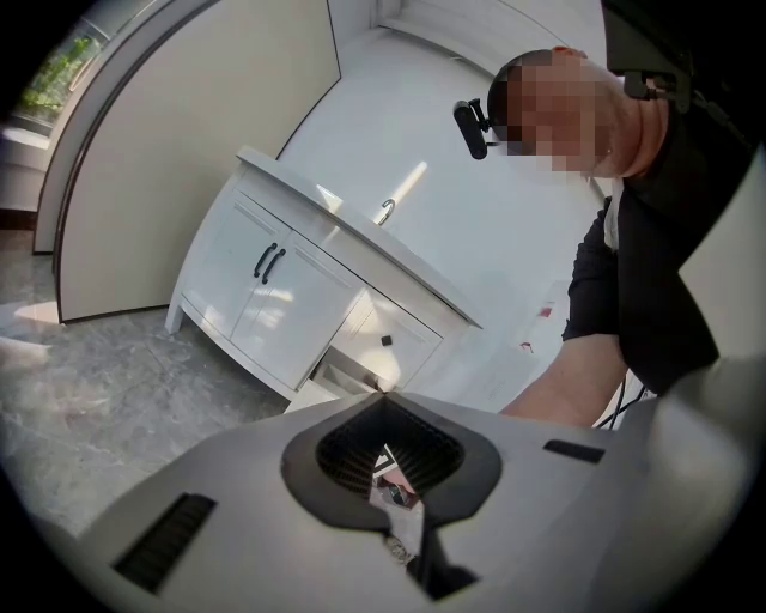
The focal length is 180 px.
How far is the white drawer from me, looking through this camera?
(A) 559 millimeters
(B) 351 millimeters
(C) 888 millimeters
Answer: (A)
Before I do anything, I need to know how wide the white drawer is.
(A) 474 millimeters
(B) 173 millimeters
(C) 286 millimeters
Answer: (C)
